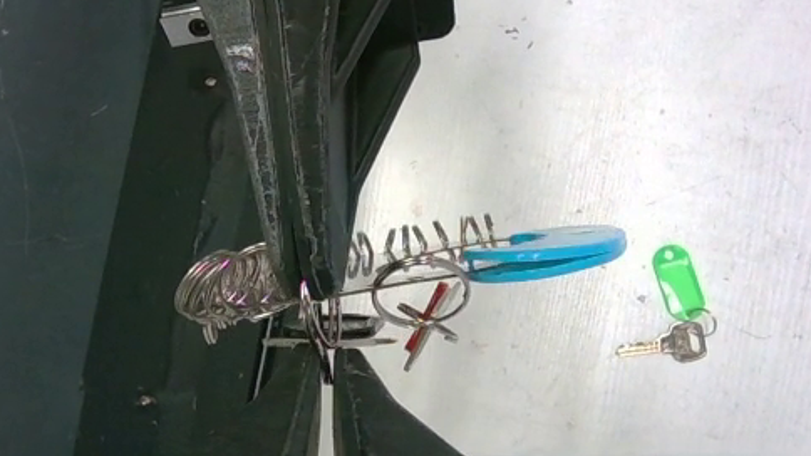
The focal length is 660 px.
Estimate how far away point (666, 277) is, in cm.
42.0
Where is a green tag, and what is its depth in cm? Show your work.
Pixel: (672, 265)
Endpoints: (666, 245), (690, 318)
Size in the image = sqrt((690 - 666)^2 + (318 - 245)^2) = 77 px
True size ≈ 4.9 cm
Distance from the camera = focal length * true size / size in the image = 660 * 4.9 / 77 = 42.0 cm
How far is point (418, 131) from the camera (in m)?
0.463
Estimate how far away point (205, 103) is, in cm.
49.7
